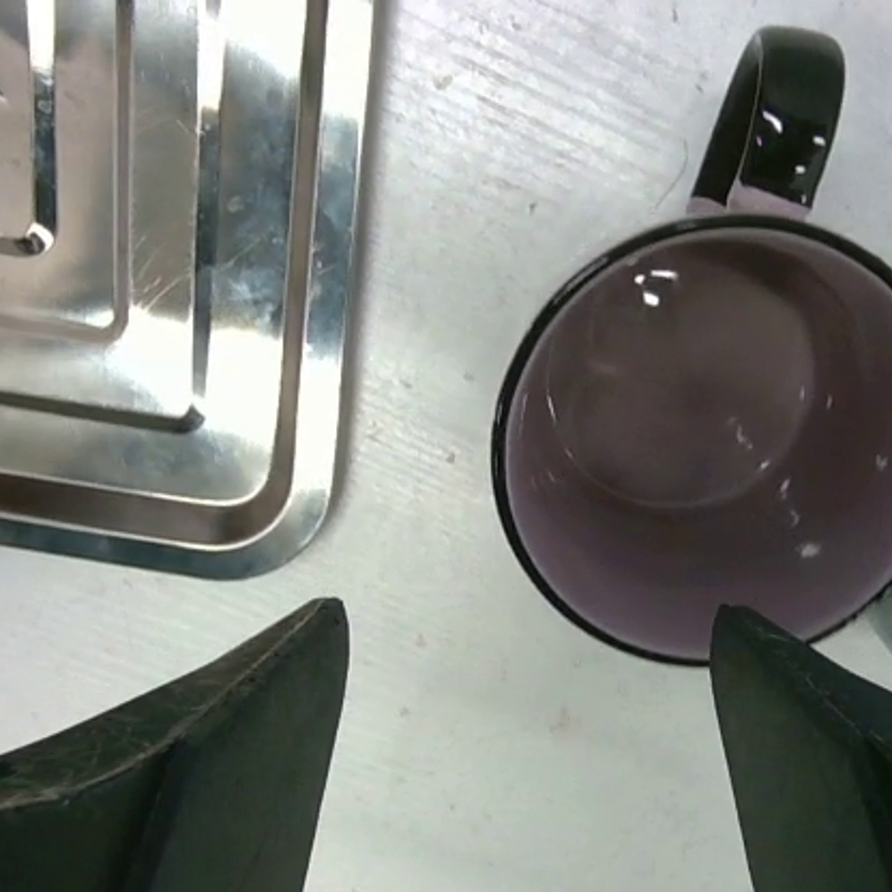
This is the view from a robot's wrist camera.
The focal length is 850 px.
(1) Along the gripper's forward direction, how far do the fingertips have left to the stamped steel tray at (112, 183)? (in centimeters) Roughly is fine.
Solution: Only counting the approach direction, the stamped steel tray at (112, 183) is forward of the fingertip plane by 13 centimeters.
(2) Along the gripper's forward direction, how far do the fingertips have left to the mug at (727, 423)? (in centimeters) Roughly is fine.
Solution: Only counting the approach direction, the mug at (727, 423) is forward of the fingertip plane by 9 centimeters.
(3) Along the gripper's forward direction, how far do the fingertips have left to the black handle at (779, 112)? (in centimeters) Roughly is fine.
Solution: Only counting the approach direction, the black handle at (779, 112) is forward of the fingertip plane by 7 centimeters.
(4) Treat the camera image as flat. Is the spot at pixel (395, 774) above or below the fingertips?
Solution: The spot at pixel (395, 774) appears below the fingertips in the camera image.
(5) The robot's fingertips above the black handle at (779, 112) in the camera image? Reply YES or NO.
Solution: NO.
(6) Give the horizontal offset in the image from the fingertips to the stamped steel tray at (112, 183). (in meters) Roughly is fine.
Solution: Relative to the jaws, the side-to-side position of the stamped steel tray at (112, 183) is 0.11 meters to the left.
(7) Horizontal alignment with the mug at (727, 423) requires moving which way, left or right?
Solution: To center on the mug at (727, 423), the arm must translate right.
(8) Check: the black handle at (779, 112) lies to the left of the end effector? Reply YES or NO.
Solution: NO
